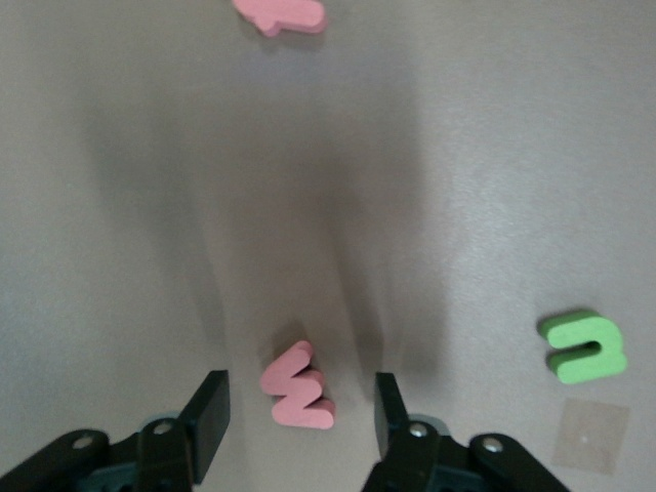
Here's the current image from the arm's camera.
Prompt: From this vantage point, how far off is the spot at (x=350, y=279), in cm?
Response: 15.7 cm from the camera.

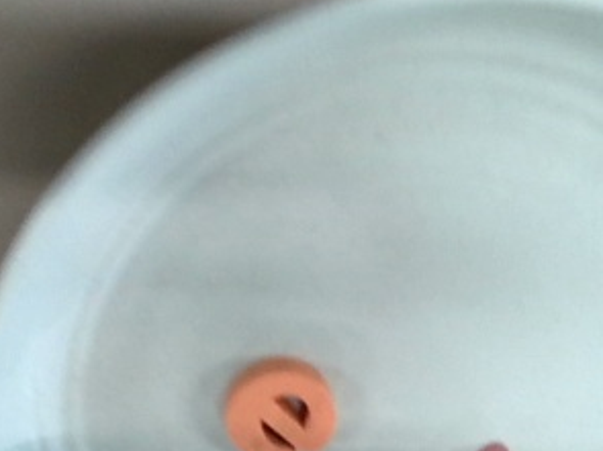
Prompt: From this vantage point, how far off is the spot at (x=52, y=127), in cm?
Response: 16.5 cm from the camera.

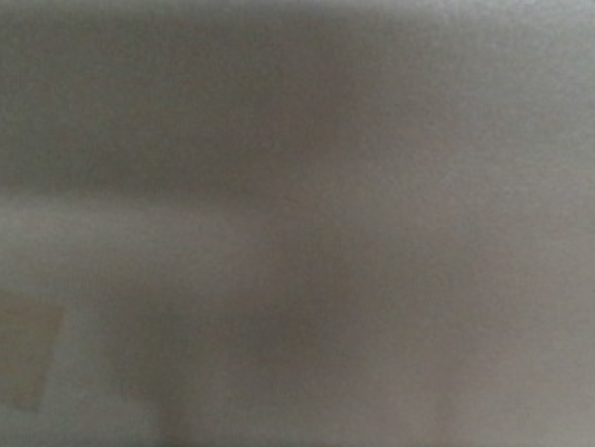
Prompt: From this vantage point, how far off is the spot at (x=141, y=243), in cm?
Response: 13.8 cm from the camera.

